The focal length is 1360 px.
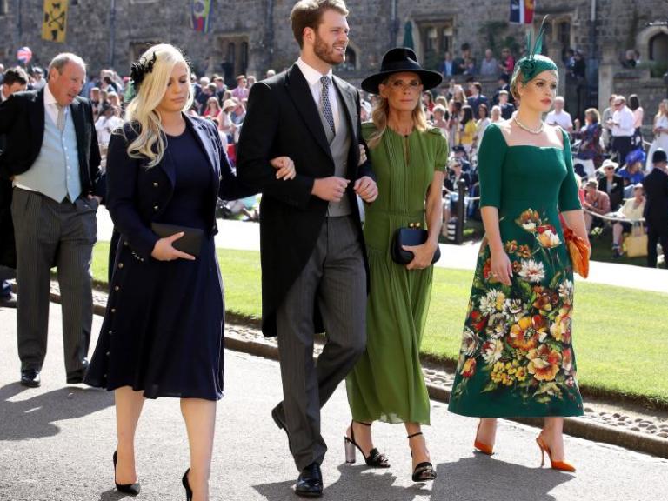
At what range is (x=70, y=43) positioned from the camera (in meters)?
54.4

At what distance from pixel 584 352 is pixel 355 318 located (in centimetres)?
389

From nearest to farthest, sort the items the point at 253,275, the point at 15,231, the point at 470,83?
the point at 15,231, the point at 253,275, the point at 470,83

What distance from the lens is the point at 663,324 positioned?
11334 mm

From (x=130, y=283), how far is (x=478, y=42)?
3404cm

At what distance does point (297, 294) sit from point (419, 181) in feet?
3.04

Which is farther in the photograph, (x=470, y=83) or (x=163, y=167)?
(x=470, y=83)

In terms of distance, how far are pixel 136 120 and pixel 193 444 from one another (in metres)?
1.42

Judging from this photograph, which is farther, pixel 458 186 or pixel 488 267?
pixel 458 186

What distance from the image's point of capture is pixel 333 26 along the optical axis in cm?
616

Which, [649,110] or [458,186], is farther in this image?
[649,110]

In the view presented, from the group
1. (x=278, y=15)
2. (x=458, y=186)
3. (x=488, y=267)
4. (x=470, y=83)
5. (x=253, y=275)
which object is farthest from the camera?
(x=278, y=15)

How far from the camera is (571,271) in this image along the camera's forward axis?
6.82 m

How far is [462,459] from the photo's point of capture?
6865 millimetres

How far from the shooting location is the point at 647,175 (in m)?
18.7

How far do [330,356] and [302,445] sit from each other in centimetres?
44

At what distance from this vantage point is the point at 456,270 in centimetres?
1568

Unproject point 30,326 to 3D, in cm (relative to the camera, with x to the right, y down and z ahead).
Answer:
(-193, 48, 869)

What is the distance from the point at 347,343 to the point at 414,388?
1.57 feet

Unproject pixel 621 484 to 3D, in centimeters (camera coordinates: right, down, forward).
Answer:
(135, 110, 641)

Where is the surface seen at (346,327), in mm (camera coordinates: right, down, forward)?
(57, 350, 6195)

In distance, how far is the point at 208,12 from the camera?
46731 millimetres

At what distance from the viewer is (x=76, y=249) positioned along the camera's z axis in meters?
8.70
